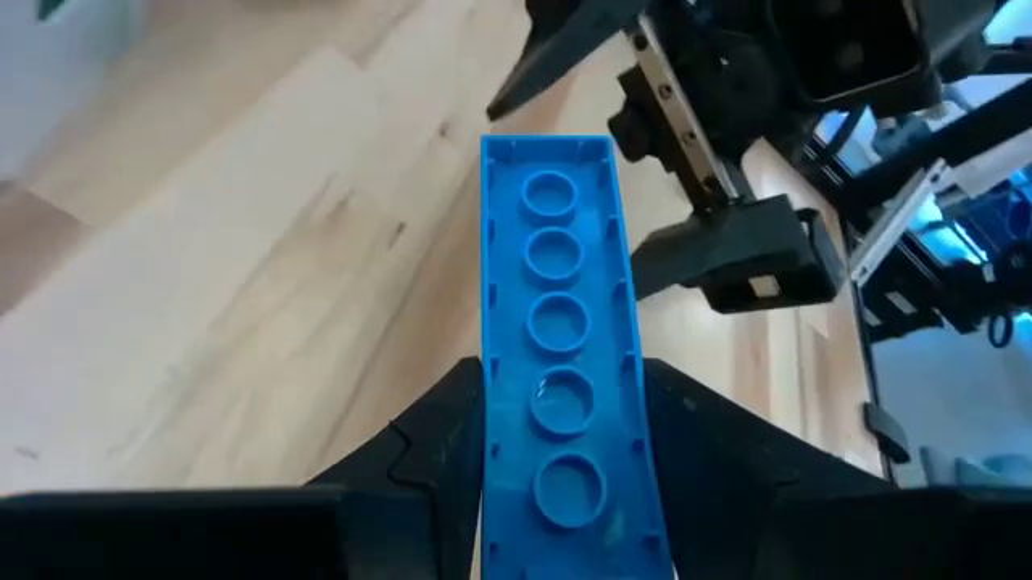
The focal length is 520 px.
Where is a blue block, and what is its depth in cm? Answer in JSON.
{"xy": [574, 526], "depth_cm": 8.6}
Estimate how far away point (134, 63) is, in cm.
20.3
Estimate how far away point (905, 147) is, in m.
0.56
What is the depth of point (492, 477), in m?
0.09
